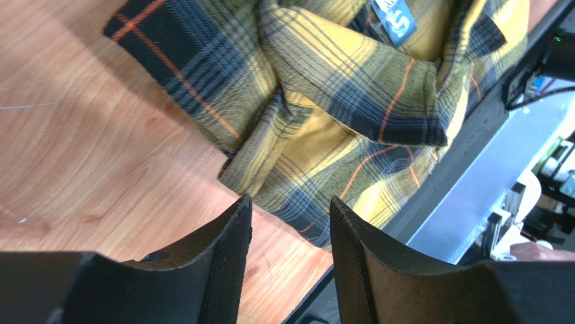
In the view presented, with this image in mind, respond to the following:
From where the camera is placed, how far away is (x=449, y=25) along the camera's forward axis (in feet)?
0.576

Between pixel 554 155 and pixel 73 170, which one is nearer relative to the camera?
pixel 73 170

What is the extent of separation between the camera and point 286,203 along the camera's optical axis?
0.168m

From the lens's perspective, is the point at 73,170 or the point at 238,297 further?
the point at 73,170

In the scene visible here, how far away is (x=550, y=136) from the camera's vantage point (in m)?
0.794

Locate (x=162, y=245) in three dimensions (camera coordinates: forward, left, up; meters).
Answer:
(0.185, 0.082, -0.051)

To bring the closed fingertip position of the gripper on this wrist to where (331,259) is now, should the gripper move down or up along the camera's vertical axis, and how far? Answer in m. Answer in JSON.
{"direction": "down", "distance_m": 0.092}

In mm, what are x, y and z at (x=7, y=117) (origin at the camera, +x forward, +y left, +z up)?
(113, 111, 18)

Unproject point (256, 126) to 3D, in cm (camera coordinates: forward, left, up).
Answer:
(14.6, 1.8, 1.9)

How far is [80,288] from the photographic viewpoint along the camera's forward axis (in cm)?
3.3

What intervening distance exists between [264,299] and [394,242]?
0.777 ft

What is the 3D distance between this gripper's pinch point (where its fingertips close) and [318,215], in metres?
0.050

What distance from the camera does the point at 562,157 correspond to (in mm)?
3474

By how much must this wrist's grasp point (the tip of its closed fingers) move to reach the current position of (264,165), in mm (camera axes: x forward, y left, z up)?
(5, 14, 18)

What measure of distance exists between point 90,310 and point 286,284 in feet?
0.944

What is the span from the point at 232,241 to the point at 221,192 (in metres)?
0.101

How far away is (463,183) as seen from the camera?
0.500m

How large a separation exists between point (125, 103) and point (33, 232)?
0.247ft

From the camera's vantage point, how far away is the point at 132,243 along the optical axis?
172mm

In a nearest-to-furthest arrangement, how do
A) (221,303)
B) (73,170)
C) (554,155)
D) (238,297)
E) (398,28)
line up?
(221,303), (238,297), (73,170), (398,28), (554,155)

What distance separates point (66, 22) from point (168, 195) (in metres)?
0.096

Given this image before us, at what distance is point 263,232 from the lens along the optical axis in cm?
24.1

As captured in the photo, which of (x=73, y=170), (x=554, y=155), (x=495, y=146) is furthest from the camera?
(x=554, y=155)

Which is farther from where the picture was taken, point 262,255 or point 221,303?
point 262,255

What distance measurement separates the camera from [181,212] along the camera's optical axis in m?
0.182

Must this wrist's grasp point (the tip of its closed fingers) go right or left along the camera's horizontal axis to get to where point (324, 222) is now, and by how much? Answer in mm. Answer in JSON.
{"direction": "right", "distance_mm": 24}

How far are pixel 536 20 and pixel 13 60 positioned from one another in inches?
20.71
